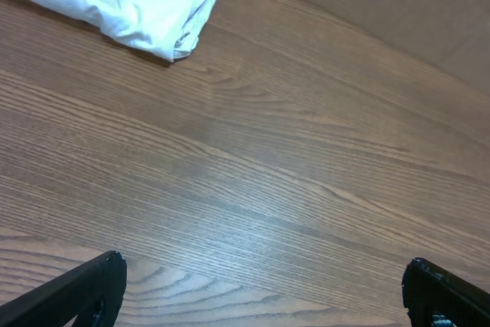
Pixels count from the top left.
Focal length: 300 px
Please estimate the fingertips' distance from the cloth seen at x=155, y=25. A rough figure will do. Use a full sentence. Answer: The Euclidean distance from the gripper fingertips to the cloth is 39 centimeters.
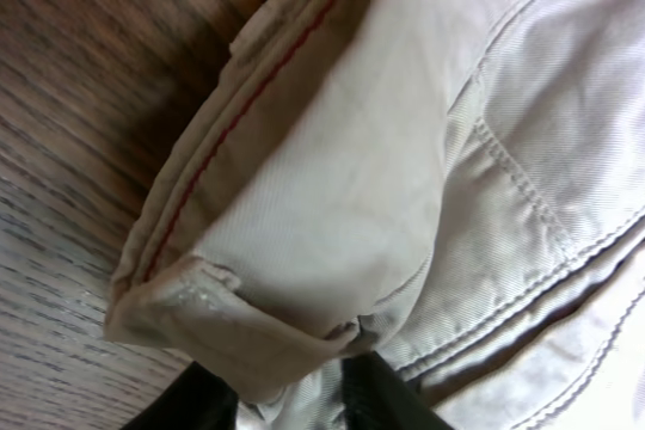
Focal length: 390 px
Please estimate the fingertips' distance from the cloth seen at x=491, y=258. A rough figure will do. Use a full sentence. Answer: The Euclidean distance from the gripper fingertips to the cloth is 7 centimeters.
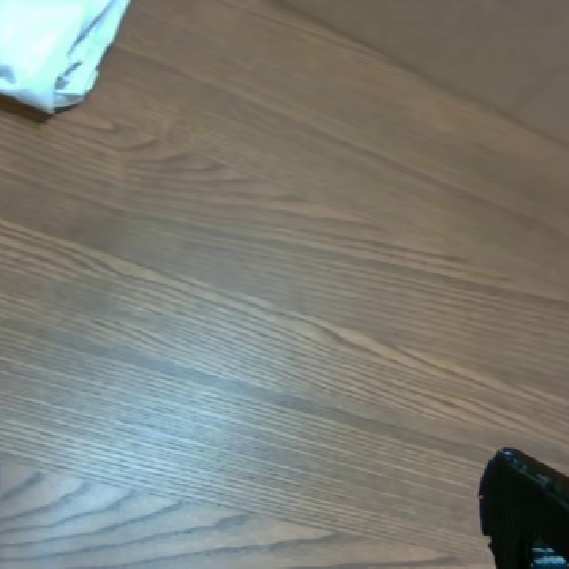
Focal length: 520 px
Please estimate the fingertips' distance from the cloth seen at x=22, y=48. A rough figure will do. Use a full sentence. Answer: The Euclidean distance from the gripper fingertips to the cloth seen at x=22, y=48 is 39 centimeters.
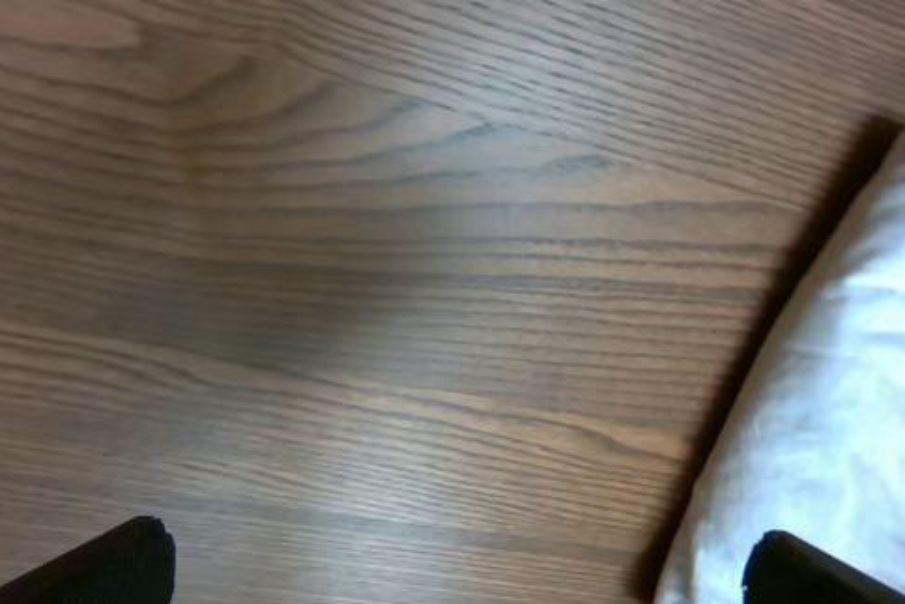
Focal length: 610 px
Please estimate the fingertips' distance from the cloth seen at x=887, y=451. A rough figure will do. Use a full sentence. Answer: The Euclidean distance from the gripper fingertips to the cloth is 29 centimeters.
